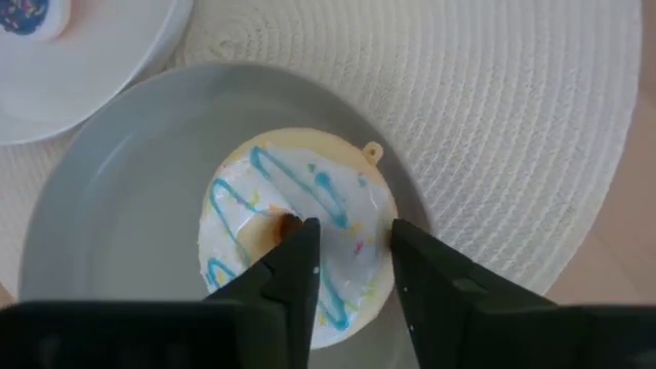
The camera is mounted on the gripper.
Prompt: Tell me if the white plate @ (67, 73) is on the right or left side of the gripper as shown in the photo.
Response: left

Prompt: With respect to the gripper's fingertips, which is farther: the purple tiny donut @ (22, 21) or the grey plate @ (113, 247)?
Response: purple tiny donut

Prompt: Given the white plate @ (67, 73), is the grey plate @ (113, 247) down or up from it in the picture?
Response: down

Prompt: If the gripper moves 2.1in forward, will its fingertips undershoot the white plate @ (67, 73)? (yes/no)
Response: Yes

